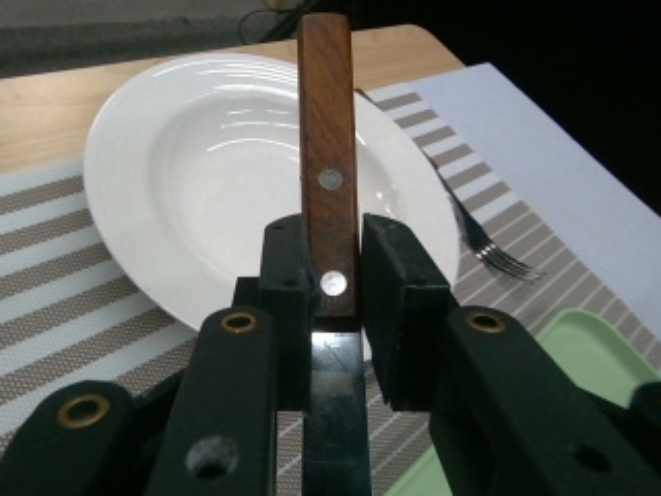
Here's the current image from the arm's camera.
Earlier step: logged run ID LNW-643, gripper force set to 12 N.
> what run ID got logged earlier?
LNW-643
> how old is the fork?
Can't tell the fork's age from a photo.
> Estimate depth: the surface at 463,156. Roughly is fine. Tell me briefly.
The z-distance from the camera to the surface at 463,156 is 394 millimeters.
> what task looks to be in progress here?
Looks like the gripper is moving a wooden-handled utensil at a place setting, probably setting or clearing the table.
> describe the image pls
A dark gripper holds a wooden-handled metal utensil in front of a white plate on a striped placemat, with a fork to the right and a light green item at the lower right.
